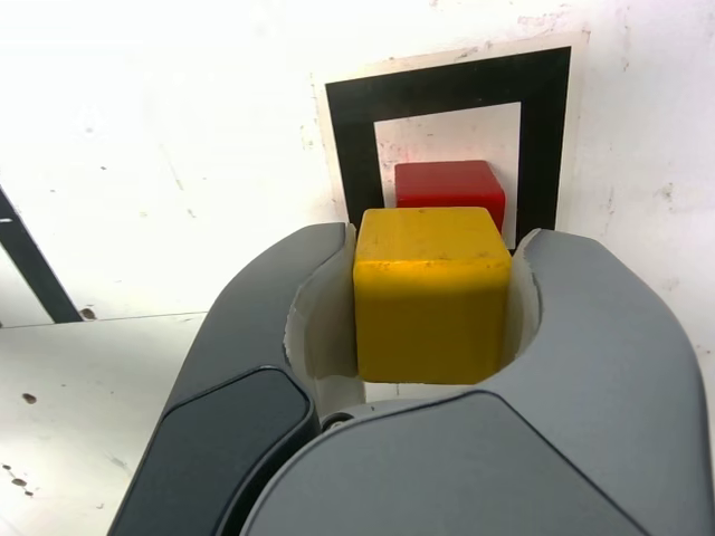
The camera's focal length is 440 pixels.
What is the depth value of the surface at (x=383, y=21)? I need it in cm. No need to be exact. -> Maybe 17 cm.
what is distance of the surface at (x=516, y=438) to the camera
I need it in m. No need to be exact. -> The surface at (x=516, y=438) sits about 0.06 m away.
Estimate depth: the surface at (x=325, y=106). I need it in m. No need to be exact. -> Somewhere near 0.19 m.
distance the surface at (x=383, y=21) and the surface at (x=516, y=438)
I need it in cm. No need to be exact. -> I get 16 cm.
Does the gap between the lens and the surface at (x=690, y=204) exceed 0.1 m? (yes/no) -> yes
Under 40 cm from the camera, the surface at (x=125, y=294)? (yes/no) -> yes
